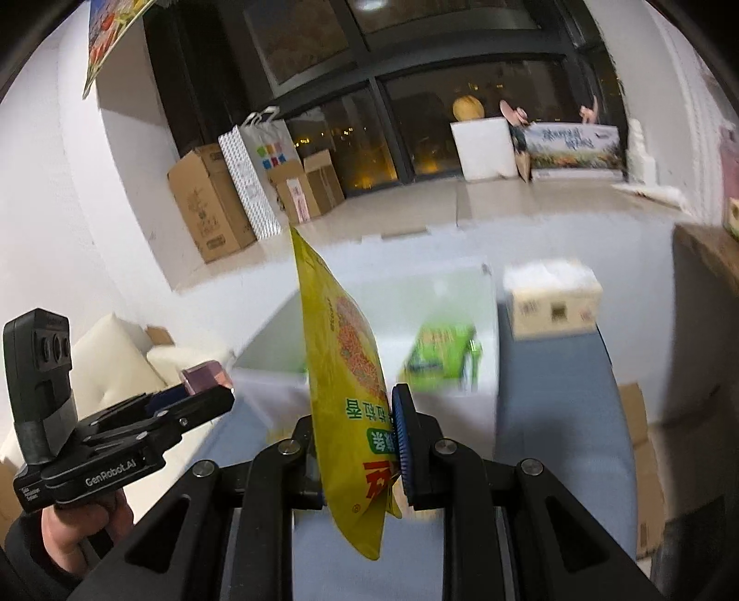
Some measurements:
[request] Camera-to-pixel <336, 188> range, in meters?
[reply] 0.958
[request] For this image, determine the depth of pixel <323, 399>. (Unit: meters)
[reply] 0.069
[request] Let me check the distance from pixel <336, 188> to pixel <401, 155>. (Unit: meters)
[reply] 0.264
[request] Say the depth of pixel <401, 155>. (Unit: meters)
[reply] 0.868
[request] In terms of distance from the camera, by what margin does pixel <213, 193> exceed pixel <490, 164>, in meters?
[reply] 0.098
